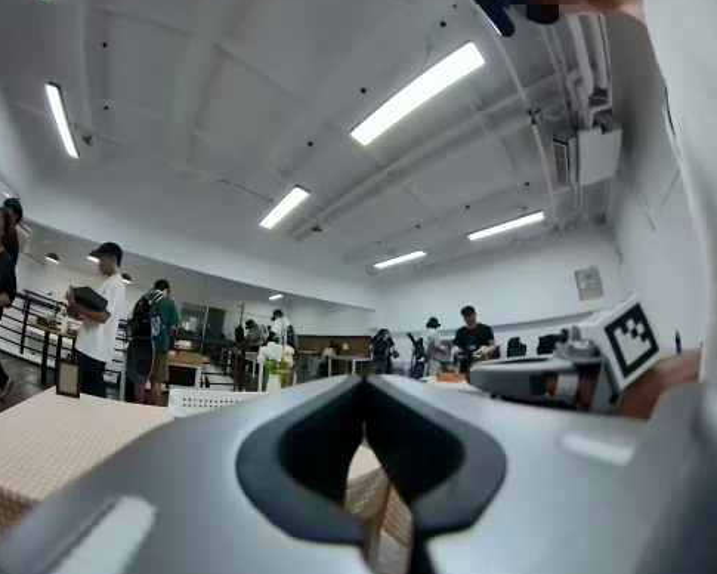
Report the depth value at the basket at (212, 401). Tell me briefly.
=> About 0.51 m from the camera.
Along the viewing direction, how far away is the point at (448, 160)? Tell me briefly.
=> Close to 2.55 m.
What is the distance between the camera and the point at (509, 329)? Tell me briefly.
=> Roughly 3.78 m from the viewpoint.
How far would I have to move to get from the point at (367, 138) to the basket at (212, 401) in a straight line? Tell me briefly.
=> About 1.96 m, straight-line.
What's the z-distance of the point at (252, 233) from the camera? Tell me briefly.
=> The point at (252, 233) sits about 4.01 m away.
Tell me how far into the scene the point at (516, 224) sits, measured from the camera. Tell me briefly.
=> That's 2.78 m.
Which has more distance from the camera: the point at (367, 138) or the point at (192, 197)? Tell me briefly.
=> The point at (192, 197) sits farther back.
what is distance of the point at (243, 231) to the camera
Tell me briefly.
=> 3.89 m from the camera.
